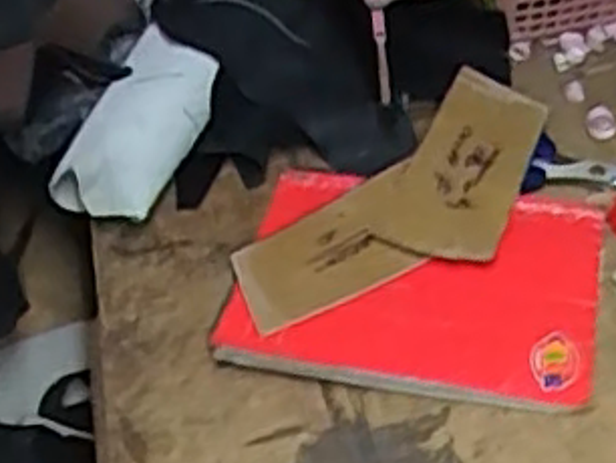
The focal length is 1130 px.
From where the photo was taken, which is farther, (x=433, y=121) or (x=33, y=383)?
(x=33, y=383)

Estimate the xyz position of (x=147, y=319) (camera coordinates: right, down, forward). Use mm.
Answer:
(-90, 50, 655)

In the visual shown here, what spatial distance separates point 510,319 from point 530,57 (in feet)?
0.83

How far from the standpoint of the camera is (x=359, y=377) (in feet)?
1.96

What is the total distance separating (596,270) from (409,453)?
15.2 centimetres

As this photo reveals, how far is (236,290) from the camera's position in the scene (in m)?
0.64

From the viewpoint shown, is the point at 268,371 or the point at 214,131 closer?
the point at 268,371

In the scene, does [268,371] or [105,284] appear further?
[105,284]

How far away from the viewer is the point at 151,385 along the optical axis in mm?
624

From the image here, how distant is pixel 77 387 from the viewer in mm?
986

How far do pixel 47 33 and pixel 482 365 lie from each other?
33.6 cm

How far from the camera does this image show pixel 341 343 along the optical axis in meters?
0.61

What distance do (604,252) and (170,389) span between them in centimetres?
25.4

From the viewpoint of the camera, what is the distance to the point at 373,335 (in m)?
0.61

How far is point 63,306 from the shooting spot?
1059mm

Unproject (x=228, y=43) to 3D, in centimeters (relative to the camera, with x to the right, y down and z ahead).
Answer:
(-5.2, -12.4, 75.1)

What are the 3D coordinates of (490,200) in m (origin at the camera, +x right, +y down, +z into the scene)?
(0.108, -0.019, 0.669)

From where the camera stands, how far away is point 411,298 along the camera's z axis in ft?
2.05

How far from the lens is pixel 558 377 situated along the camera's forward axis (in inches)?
22.78

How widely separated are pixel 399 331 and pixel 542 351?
76 millimetres

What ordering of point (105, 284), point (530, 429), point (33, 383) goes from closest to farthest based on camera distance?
point (530, 429) < point (105, 284) < point (33, 383)

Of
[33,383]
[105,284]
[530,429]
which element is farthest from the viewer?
[33,383]

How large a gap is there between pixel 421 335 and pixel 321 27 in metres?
0.28
